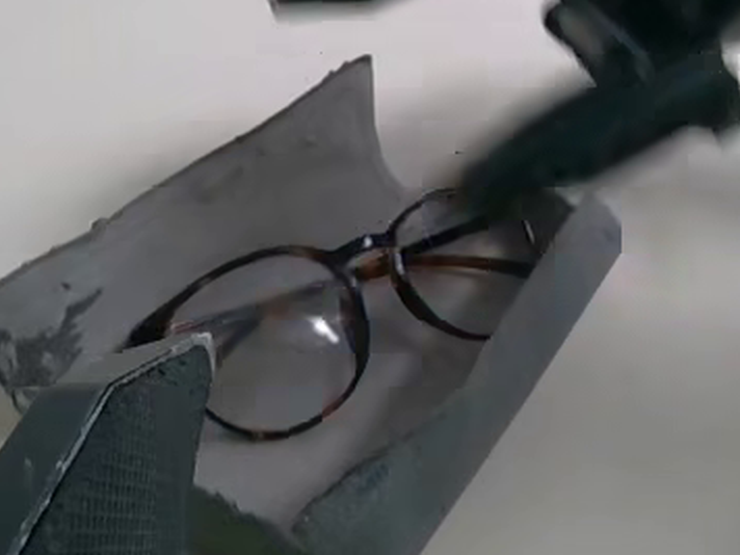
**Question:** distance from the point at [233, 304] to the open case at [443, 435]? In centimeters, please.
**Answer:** Around 7.9 cm

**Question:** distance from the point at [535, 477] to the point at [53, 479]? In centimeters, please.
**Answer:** Around 16.4 cm

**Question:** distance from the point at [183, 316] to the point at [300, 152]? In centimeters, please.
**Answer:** Around 6.6 cm

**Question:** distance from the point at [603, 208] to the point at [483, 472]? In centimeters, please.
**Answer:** Around 9.0 cm

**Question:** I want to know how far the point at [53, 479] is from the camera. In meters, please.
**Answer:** Around 0.067 m

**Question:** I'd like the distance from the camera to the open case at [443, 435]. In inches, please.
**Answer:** Around 7.4 in

